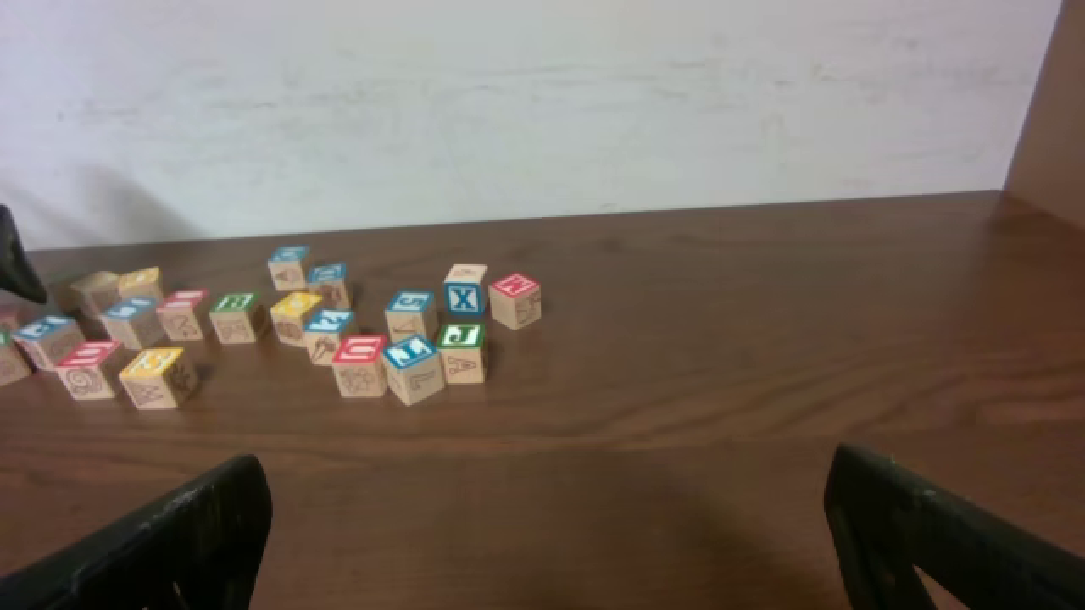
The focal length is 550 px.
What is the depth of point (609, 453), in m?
0.318
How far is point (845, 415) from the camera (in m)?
0.330
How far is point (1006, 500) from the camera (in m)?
0.273
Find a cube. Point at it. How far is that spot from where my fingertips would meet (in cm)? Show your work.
Where the fingertips would meet: pixel (536, 504), depth: about 9.5 cm
Cube: pixel (356, 361), depth: about 35.9 cm
Forward = object depth - fingertip depth = 35.9 - 9.5 = 26.4 cm
Right of the fingertips: about -11.8 cm
Down from the fingertips: about 0.4 cm
Distance = sqrt(forward^2 + right^2 + down^2) = sqrt(26.4^2 + (-11.8)^2 + 0.4^2) = 28.9 cm
